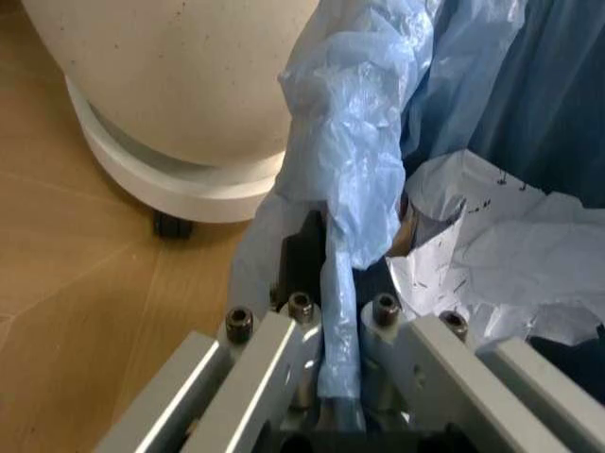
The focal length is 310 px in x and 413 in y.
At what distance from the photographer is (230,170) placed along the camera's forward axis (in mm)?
371

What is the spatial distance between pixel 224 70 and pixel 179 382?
20.6 cm

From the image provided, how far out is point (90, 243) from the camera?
415mm

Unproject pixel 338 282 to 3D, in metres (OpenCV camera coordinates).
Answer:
(0.012, 0.013, 0.096)

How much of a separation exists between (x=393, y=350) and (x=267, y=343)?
0.122 feet

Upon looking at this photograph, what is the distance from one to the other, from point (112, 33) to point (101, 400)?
1.009 ft

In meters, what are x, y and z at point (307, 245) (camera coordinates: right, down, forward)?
(0.003, 0.005, 0.112)

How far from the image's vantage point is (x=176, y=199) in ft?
1.176

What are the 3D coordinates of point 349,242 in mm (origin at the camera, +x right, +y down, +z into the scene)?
(17, 4, 104)

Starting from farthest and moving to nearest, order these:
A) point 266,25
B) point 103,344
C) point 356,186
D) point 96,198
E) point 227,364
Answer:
point 96,198 > point 103,344 > point 266,25 > point 356,186 > point 227,364

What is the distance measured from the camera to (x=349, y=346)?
0.301ft

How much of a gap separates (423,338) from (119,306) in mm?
418

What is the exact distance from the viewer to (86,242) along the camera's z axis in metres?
0.415

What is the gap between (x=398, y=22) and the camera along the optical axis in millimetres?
117

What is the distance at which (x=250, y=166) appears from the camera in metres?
0.367

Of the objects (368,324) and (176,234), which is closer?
(368,324)

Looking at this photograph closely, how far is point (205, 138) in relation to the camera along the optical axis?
11.27 inches

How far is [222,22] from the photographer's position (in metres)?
0.211

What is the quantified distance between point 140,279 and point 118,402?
116 millimetres

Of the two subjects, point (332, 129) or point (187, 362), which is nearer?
point (187, 362)

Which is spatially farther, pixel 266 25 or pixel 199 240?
pixel 199 240

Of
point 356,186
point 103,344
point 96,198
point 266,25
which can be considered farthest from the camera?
point 96,198

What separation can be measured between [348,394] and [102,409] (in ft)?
1.248
